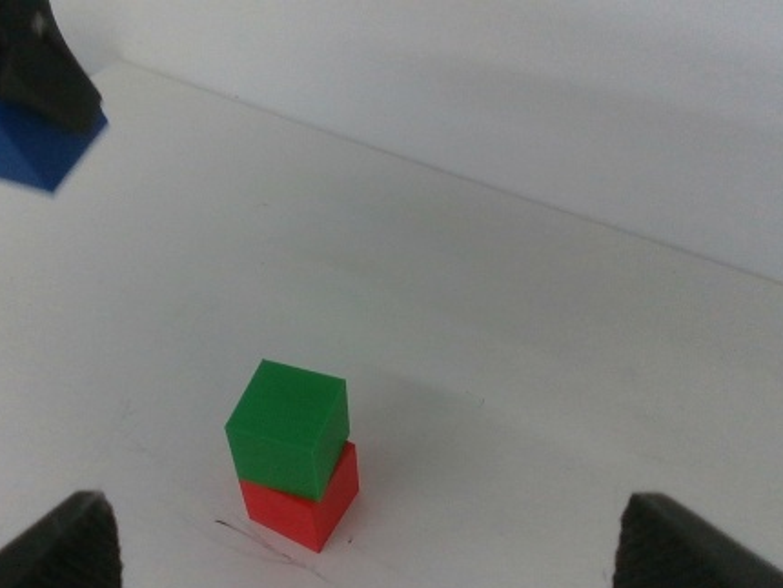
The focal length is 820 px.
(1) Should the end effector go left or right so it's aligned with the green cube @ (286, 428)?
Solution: left
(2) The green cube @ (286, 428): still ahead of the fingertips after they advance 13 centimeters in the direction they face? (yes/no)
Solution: yes
